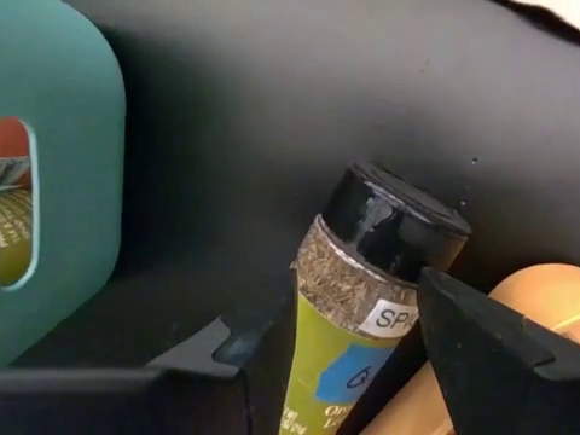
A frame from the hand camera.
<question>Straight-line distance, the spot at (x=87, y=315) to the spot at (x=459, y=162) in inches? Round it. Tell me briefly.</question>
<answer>A string stretched from the spot at (x=87, y=315) to the spot at (x=459, y=162) would measure 7 inches.</answer>
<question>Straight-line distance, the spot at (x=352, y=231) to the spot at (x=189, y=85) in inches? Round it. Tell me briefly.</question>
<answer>A string stretched from the spot at (x=352, y=231) to the spot at (x=189, y=85) would measure 4 inches.</answer>
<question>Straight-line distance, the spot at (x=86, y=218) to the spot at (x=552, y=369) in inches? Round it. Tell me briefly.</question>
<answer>A string stretched from the spot at (x=86, y=218) to the spot at (x=552, y=369) would measure 6 inches.</answer>
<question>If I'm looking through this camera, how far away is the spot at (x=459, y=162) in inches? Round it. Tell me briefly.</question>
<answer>In camera coordinates, the spot at (x=459, y=162) has a depth of 5 inches.</answer>
